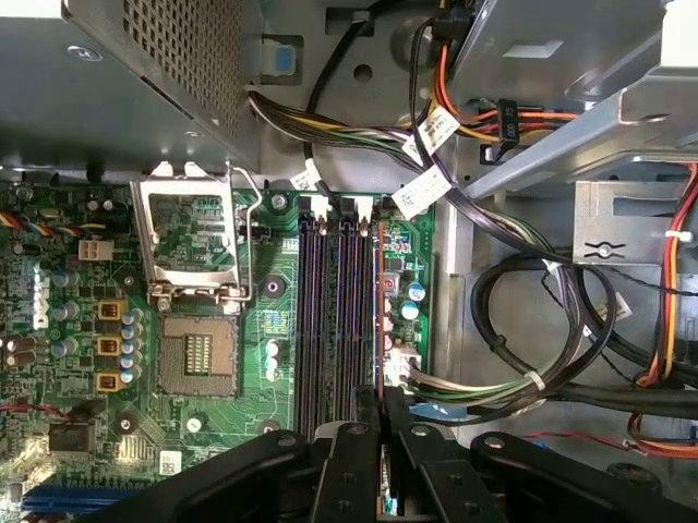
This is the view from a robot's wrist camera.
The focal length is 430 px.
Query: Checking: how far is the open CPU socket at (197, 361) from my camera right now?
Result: It's 22.2 centimeters away.
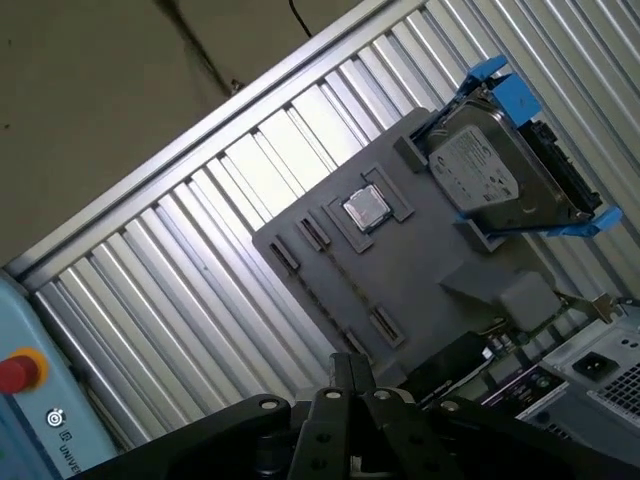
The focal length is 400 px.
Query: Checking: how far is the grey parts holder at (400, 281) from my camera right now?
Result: It's 37.0 centimeters away.
